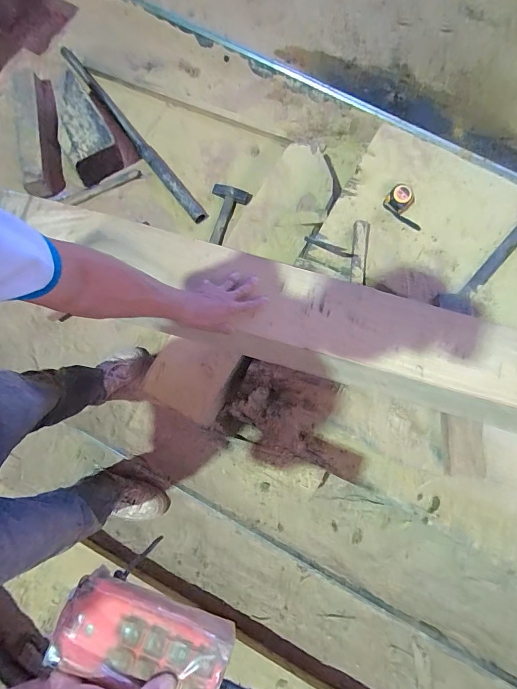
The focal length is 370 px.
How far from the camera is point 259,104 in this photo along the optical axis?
1585mm

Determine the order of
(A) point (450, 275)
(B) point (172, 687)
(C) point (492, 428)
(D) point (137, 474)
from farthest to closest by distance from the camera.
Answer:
(D) point (137, 474) > (A) point (450, 275) > (C) point (492, 428) > (B) point (172, 687)

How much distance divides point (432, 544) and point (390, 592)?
202mm

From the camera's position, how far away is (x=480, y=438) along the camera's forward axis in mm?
928

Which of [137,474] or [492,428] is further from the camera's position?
[137,474]

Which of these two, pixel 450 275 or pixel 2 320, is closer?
pixel 450 275

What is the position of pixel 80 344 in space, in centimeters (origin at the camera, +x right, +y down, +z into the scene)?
(-63.8, -0.1, 134.5)

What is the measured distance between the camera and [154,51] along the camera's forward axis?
1.59 metres

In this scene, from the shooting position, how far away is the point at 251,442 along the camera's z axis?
3.745ft

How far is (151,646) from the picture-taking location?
0.36 metres

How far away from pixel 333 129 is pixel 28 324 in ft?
4.65

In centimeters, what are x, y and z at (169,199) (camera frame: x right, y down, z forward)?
(-33.8, -55.3, 142.9)

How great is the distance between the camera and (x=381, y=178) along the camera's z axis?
3.682 ft

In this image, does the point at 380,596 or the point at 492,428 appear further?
the point at 380,596

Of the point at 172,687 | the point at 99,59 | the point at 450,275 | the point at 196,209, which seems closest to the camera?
the point at 172,687

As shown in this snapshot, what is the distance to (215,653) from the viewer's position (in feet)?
1.19

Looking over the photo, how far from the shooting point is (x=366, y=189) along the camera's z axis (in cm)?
112.7

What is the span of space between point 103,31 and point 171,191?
0.87m

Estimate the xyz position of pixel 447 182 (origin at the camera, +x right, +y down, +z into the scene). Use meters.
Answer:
(0.570, -0.490, 1.132)

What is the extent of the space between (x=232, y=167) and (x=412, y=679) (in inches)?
73.03

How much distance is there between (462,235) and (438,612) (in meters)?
1.16

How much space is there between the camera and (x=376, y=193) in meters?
1.11

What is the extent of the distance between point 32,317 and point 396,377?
123.1 cm
